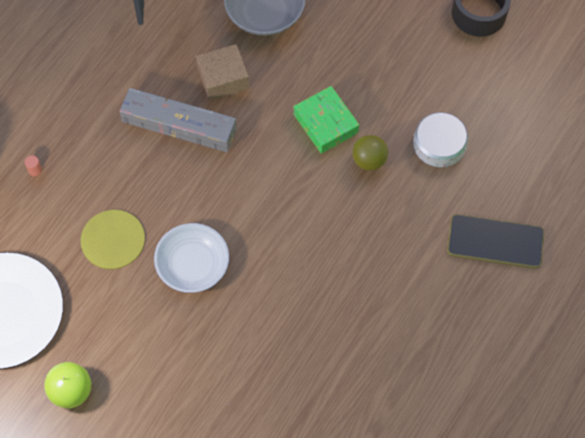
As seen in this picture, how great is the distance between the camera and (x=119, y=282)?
6.245 ft

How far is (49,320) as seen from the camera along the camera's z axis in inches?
73.31

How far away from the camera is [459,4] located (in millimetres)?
2051

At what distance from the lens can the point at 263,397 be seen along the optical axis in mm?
1830

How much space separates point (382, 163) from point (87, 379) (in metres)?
0.564

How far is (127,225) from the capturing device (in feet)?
6.356

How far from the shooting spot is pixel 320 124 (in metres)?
1.981

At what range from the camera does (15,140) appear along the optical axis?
2003 mm

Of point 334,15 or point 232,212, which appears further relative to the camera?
point 334,15

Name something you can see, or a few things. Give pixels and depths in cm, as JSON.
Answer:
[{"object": "phone", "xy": [495, 241], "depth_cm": 192.2}, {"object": "can", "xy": [441, 140], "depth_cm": 196.4}]

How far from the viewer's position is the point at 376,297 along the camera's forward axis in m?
1.894

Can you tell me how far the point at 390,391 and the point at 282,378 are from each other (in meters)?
0.161

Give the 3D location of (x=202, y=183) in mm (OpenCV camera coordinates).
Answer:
(-143, -56, 1971)

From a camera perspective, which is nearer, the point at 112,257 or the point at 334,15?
the point at 112,257

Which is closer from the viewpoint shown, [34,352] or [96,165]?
[34,352]

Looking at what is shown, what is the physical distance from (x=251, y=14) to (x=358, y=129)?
0.938 ft

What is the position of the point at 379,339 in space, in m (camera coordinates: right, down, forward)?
(0.131, 0.182, 1.866)

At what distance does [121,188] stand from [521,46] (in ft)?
2.317
